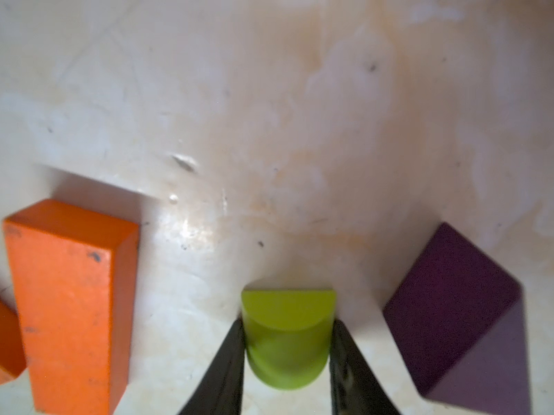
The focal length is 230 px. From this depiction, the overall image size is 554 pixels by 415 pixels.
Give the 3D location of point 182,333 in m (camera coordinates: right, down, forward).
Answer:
(-0.040, 0.050, 0.099)

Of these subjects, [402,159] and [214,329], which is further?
[214,329]

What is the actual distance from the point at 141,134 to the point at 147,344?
0.084 metres

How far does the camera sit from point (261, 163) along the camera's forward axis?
0.235 feet

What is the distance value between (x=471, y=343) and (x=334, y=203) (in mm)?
50

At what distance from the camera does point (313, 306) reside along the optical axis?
8.6 centimetres

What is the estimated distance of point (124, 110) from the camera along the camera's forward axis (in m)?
0.065

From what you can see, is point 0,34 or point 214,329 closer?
point 0,34

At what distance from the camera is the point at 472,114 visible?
0.220 feet

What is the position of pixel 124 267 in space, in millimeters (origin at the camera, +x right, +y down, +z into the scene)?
(-50, 18, 77)

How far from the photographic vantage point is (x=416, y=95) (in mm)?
65

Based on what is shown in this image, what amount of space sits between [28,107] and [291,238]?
8.4 cm

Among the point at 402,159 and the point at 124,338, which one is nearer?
the point at 402,159

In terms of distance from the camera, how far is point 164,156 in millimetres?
70

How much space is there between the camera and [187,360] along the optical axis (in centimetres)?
10.5

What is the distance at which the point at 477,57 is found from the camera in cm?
6.2

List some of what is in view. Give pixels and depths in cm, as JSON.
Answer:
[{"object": "purple triangle", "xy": [455, 315], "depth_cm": 6.7}, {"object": "lime-green stub", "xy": [288, 334], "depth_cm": 8.1}]

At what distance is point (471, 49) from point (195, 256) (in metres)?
0.100
